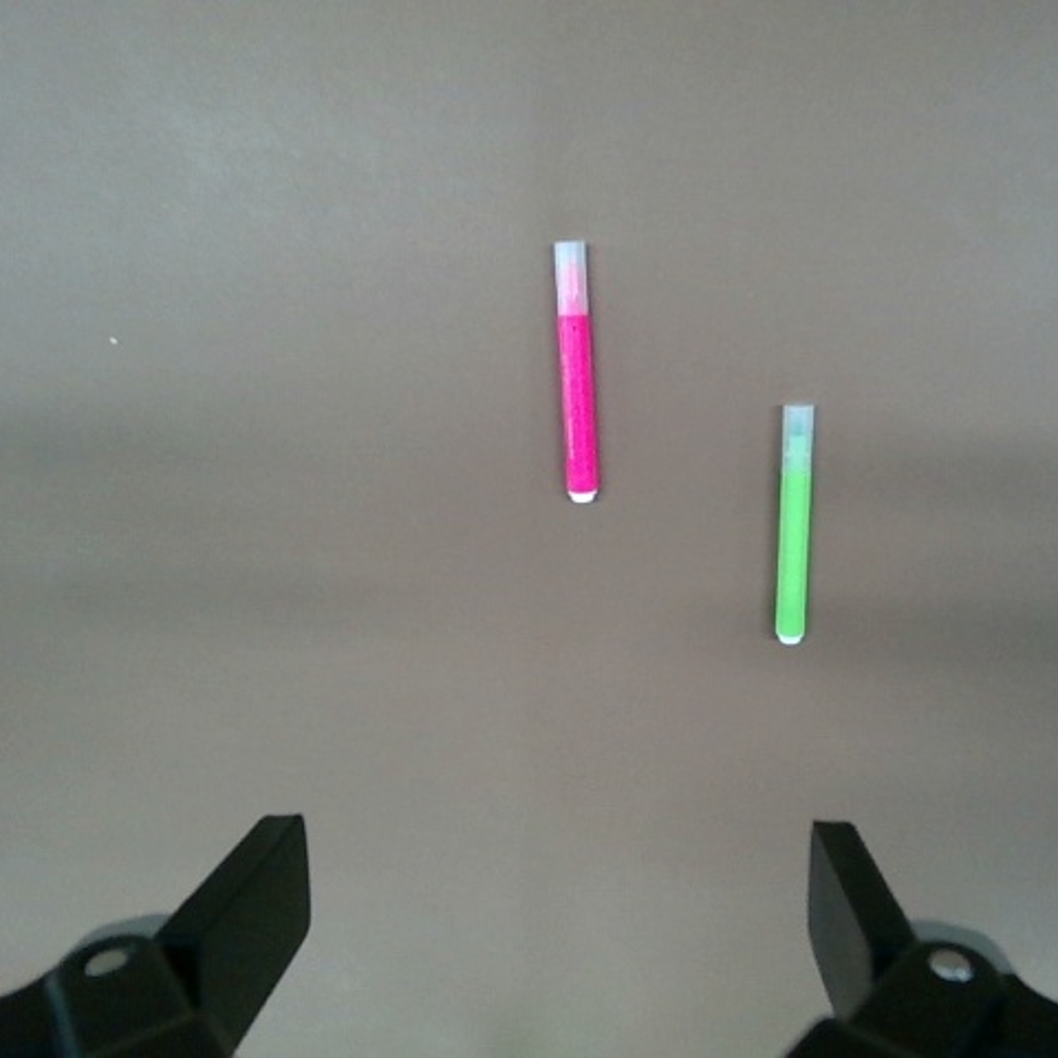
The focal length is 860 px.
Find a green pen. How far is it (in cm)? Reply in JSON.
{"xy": [799, 417], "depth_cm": 44.3}
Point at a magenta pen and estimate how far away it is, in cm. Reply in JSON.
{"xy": [571, 292], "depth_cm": 43.1}
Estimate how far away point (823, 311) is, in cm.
43.2
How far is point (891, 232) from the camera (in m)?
0.421
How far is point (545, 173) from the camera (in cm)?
41.9
